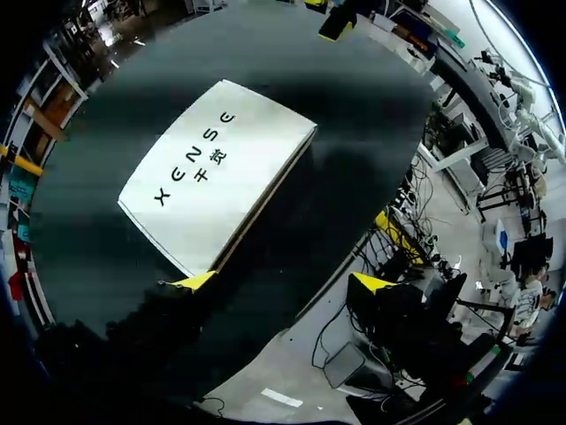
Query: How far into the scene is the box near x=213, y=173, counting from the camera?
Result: The box near x=213, y=173 sits about 16.5 centimetres away.
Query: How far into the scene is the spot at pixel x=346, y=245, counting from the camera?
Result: The spot at pixel x=346, y=245 sits about 20.9 centimetres away.
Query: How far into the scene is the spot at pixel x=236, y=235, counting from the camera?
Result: The spot at pixel x=236, y=235 sits about 16.3 centimetres away.
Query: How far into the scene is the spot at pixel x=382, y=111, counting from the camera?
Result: The spot at pixel x=382, y=111 sits about 25.7 centimetres away.
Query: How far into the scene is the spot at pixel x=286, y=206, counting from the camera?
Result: The spot at pixel x=286, y=206 sits about 20.9 centimetres away.
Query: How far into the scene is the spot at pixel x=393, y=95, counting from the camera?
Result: The spot at pixel x=393, y=95 sits about 27.1 centimetres away.
